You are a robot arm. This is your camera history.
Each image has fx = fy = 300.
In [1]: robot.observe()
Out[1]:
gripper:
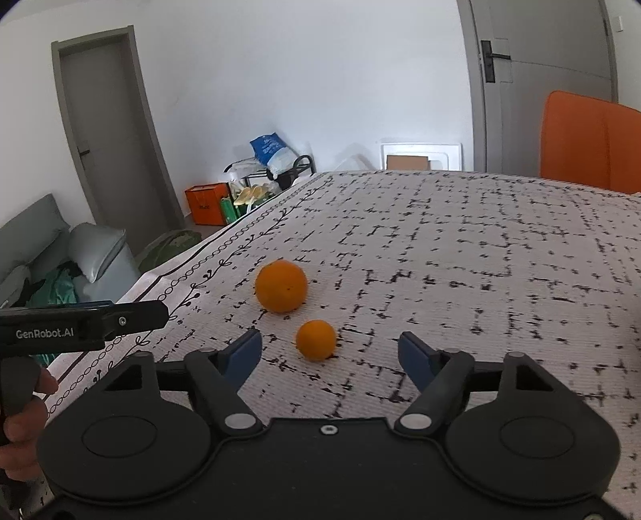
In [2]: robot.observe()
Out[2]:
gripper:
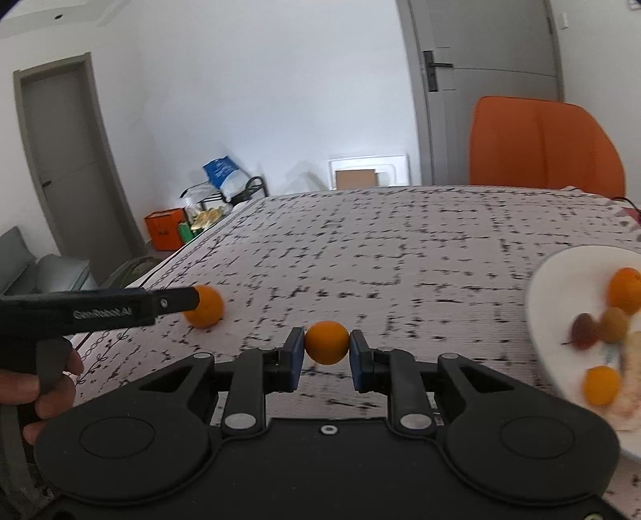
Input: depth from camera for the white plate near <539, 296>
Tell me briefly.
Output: Maybe 0.167 meters.
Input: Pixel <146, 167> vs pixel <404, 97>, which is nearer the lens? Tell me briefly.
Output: Going with pixel <404, 97>.
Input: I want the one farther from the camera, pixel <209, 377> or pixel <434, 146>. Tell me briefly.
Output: Probably pixel <434, 146>.
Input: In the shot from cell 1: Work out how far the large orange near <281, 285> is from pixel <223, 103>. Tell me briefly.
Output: About 2.186 meters.
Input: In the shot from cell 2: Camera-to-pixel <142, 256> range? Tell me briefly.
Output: Approximately 2.376 meters.
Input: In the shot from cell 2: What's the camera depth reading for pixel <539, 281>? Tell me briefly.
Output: Looks like 0.176 meters.
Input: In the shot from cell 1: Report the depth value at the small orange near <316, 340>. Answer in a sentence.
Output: The depth is 0.173 meters.
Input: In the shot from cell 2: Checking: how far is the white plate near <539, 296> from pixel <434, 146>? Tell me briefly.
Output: Somewhere around 1.544 meters.
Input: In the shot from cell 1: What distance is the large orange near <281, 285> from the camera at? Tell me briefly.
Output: About 0.211 meters.
